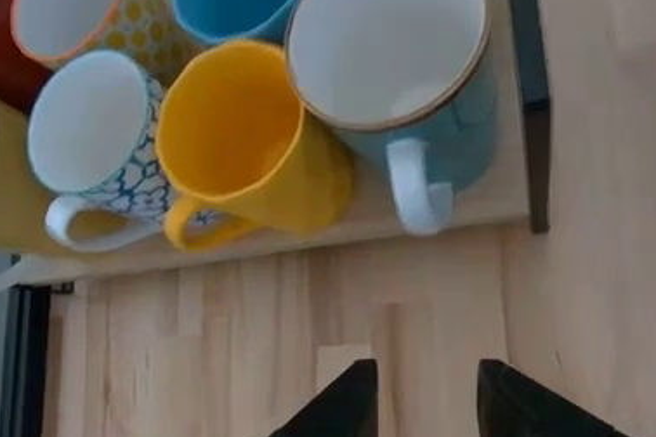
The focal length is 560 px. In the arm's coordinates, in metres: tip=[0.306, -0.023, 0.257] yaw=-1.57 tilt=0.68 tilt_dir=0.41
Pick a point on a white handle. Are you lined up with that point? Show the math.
White handle: pixel (422, 200)
Where the gripper would land if lowered straight down: (532, 429)
Error right in the picture: about -0.032 m
Error up in the picture: about 0.097 m
Picture right, in the arm's axes = (cos(yaw), sin(yaw)) = (cos(-1.57), sin(-1.57)) = (0.001, -1.000)
Picture up, in the arm's axes = (-sin(yaw), cos(yaw)) = (1.000, 0.001)
Move = error right * picture right + error up * picture up = -0.032 * (0.001, -1.000) + 0.097 * (1.000, 0.001) = (0.097, 0.032) m
Target = tip + move = (0.306, -0.023) + (0.097, 0.032) = (0.403, 0.009) m
Distance to move = sqrt(0.097^2 + 0.032^2) = 0.102 m
Lined up (within 0.02 m)? 0.102 >= 0.02, so no
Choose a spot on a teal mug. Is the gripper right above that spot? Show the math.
Teal mug: pixel (387, 37)
Where the gripper would land if lowered straight down: (532, 429)
Error right in the picture: about -0.038 m
Error up in the picture: about 0.163 m
Picture right, in the arm's axes = (cos(yaw), sin(yaw)) = (cos(-1.57), sin(-1.57)) = (0.001, -1.000)
Picture up, in the arm's axes = (-sin(yaw), cos(yaw)) = (1.000, 0.001)
Move = error right * picture right + error up * picture up = -0.038 * (0.001, -1.000) + 0.163 * (1.000, 0.001) = (0.163, 0.038) m
Target = tip + move = (0.306, -0.023) + (0.163, 0.038) = (0.469, 0.015) m
Distance to move = sqrt(0.163^2 + 0.038^2) = 0.167 m
Lined up (within 0.02 m)? 0.167 >= 0.02, so no
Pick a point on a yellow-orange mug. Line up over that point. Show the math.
Yellow-orange mug: pixel (264, 139)
Where the gripper would land if lowered straight down: (532, 429)
Error right in the picture: about -0.141 m
Error up in the picture: about 0.173 m
Picture right, in the arm's axes = (cos(yaw), sin(yaw)) = (cos(-1.57), sin(-1.57)) = (0.001, -1.000)
Picture up, in the arm's axes = (-sin(yaw), cos(yaw)) = (1.000, 0.001)
Move = error right * picture right + error up * picture up = -0.141 * (0.001, -1.000) + 0.173 * (1.000, 0.001) = (0.173, 0.141) m
Target = tip + move = (0.306, -0.023) + (0.173, 0.141) = (0.479, 0.118) m
Distance to move = sqrt(0.173^2 + 0.141^2) = 0.223 m
Lined up before moving (within 0.02 m)? 0.223 >= 0.02, so no
